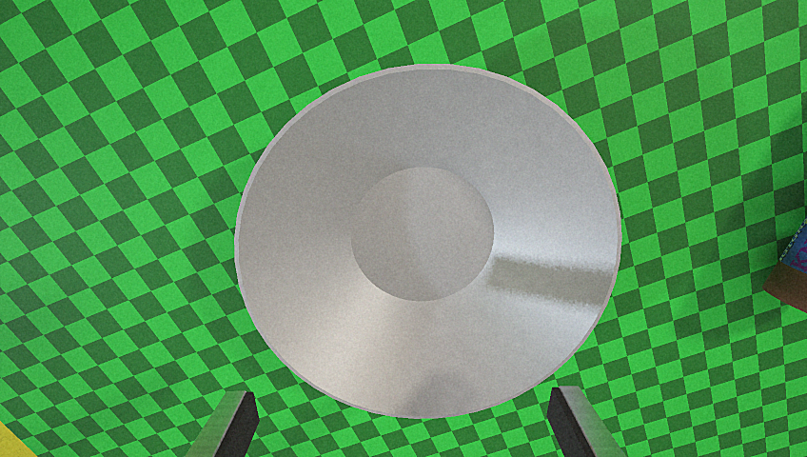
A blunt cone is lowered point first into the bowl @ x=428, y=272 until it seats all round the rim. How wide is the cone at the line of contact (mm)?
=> about 138 mm
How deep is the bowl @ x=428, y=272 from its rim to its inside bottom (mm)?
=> about 35 mm
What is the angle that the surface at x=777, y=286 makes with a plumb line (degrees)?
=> about 16°
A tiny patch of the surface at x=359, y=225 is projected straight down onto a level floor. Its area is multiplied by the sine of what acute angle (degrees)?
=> about 90°
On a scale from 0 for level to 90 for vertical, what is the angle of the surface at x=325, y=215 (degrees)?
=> about 43°
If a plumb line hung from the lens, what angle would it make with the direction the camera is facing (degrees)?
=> about 20°
